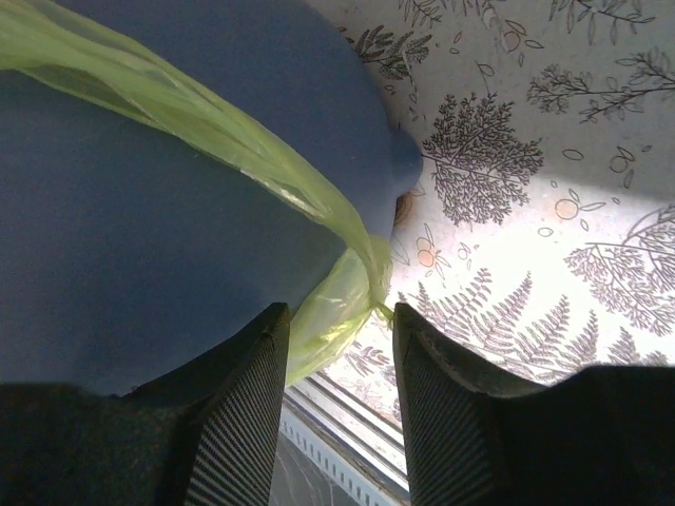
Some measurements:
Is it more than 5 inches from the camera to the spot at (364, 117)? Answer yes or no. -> yes
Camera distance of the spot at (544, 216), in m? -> 0.177
